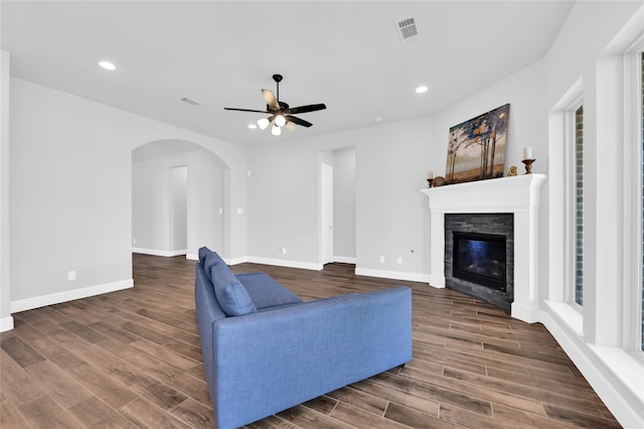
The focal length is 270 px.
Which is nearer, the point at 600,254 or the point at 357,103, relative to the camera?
the point at 600,254

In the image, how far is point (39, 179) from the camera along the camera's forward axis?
351cm

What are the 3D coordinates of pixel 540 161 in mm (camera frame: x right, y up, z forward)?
(2411, 582, 2947)

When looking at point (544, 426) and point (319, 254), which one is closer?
point (544, 426)

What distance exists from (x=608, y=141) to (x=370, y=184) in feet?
11.6

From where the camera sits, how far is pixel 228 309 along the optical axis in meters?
1.55

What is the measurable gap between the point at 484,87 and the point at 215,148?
5.16 metres

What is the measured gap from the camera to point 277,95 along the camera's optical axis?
3740mm

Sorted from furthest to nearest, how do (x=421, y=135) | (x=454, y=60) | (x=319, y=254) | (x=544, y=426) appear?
(x=319, y=254), (x=421, y=135), (x=454, y=60), (x=544, y=426)

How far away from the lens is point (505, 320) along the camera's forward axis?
301 cm

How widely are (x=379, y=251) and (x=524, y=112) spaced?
9.94 feet

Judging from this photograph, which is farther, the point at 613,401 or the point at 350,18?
the point at 350,18

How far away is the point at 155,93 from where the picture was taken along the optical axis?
12.2ft

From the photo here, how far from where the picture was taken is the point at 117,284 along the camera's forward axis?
4254mm

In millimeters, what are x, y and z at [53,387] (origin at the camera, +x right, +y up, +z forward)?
(-1881, -1210, 1876)

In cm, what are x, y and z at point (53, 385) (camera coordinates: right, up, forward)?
(-190, -121, 190)

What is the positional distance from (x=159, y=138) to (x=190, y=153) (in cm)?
248

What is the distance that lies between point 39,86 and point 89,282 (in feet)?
8.99

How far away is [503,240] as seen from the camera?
11.4ft

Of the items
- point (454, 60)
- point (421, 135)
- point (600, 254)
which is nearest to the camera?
point (600, 254)

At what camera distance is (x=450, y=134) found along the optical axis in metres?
4.21

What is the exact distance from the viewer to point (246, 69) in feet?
10.3

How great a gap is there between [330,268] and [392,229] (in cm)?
176
